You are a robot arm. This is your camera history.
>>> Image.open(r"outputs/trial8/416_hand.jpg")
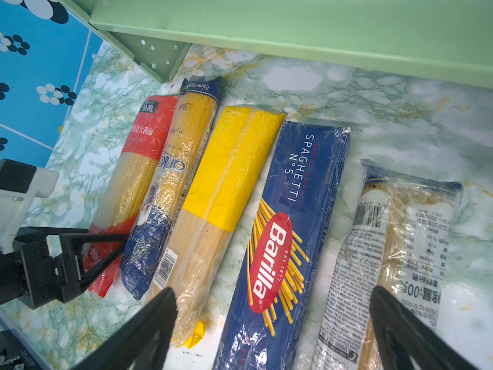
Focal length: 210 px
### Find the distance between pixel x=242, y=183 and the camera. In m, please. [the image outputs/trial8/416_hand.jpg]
~0.238 m

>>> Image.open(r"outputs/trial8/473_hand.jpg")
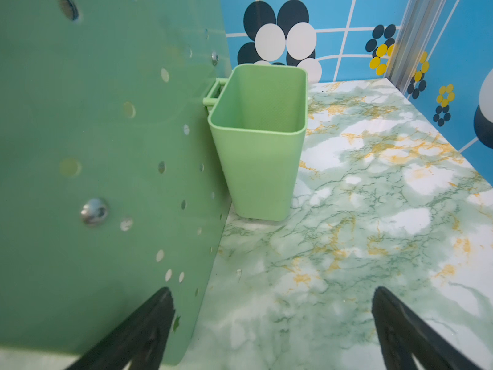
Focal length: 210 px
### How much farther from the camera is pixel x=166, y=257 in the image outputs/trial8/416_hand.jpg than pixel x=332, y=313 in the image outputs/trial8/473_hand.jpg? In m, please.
0.090 m

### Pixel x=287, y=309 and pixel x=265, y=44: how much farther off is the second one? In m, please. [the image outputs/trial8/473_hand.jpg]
~0.225 m

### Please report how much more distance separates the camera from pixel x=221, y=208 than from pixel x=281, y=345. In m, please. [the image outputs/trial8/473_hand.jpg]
~0.050 m

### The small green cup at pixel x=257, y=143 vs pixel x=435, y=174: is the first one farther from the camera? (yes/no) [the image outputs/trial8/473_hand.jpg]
no

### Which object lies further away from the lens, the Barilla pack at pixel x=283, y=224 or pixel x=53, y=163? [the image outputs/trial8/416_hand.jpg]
pixel x=53, y=163

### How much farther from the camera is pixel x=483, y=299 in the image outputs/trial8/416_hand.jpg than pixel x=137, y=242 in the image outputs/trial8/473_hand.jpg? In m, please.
0.054 m

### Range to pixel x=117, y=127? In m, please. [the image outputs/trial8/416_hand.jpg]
~0.418 m

